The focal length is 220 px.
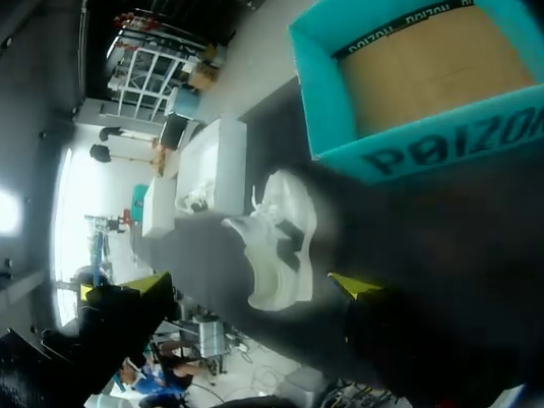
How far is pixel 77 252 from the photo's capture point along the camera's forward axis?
2837 mm

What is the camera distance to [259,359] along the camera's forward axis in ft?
5.15

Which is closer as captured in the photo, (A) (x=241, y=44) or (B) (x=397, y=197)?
(B) (x=397, y=197)

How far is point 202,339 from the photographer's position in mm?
1742

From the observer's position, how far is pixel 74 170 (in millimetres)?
2944

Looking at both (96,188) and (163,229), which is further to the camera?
(96,188)

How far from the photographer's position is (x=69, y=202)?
9.266ft

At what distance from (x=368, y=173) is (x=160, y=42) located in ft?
11.00

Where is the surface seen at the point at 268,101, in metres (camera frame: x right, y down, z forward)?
(-0.004, -0.299, 0.576)

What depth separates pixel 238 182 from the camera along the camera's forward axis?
2.011ft

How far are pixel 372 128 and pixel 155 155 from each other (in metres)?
4.88

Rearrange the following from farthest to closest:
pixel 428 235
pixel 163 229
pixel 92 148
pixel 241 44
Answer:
pixel 92 148
pixel 241 44
pixel 163 229
pixel 428 235

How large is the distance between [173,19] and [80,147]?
3171 millimetres

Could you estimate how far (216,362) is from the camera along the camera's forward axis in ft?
6.57

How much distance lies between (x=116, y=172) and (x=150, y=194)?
11.464ft

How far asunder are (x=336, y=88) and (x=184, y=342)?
2310 mm

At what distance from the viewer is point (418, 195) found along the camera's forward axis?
0.904 feet

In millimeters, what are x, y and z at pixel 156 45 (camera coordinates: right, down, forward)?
(-1594, -2272, 2102)

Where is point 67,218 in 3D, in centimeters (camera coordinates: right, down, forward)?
(-396.9, 32.6, 276.9)

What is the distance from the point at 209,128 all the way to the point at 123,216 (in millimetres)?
3768

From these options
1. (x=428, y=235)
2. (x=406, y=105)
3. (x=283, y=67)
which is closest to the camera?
(x=428, y=235)

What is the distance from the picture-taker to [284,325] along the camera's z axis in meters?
0.45
